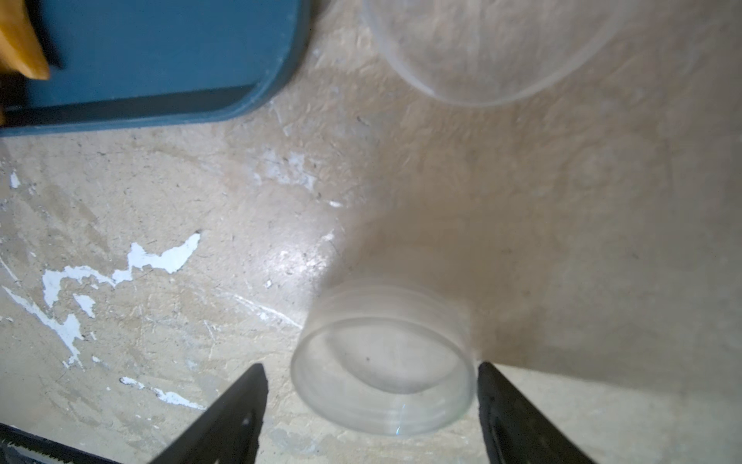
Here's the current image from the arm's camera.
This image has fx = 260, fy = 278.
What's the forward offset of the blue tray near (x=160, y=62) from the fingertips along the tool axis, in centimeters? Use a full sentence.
For the fingertips to be even with the blue tray near (x=160, y=62), the arm must advance 4.3 centimeters.

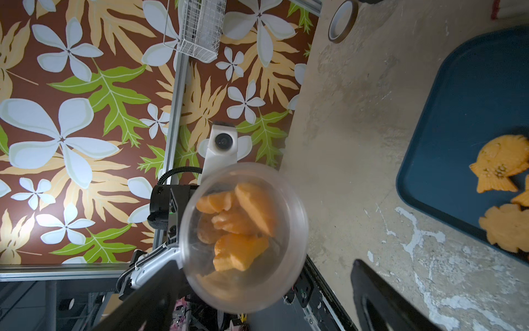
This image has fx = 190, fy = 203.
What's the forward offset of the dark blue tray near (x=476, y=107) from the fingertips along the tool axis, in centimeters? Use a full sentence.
For the fingertips to be even with the dark blue tray near (x=476, y=107), the arm must advance 17.9 centimeters.

